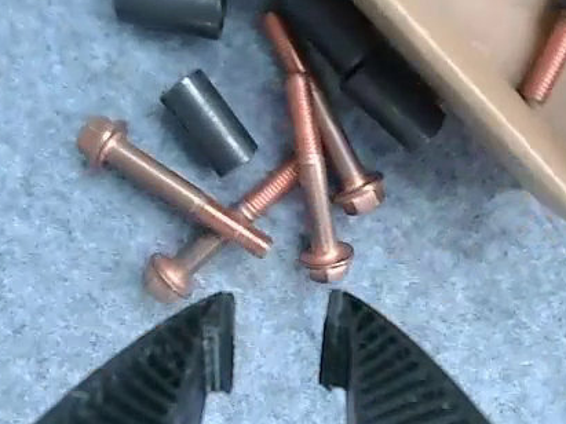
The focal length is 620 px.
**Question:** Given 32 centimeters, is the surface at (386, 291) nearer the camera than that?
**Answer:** yes

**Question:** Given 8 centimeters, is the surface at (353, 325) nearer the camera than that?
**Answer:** no

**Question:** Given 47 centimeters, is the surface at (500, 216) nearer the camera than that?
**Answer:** yes

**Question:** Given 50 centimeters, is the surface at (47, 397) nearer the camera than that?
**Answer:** yes

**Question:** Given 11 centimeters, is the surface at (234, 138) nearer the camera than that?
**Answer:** no

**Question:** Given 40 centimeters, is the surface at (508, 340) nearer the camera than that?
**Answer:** yes

